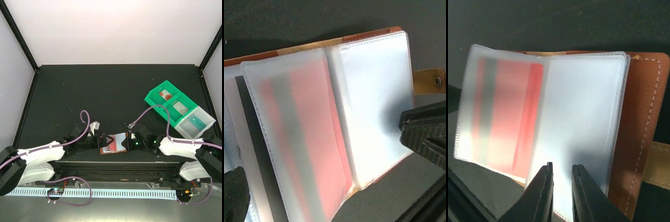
Pixel (x=420, y=194) or pixel (x=310, y=96): which one is farther away from the camera?
Answer: pixel (x=420, y=194)
Pixel (x=297, y=139) or pixel (x=411, y=95): which one is farther away from the camera?
Answer: pixel (x=411, y=95)
Pixel (x=240, y=111) or the red credit card at (x=310, y=128): which one is farther away from the camera?
Answer: red credit card at (x=310, y=128)
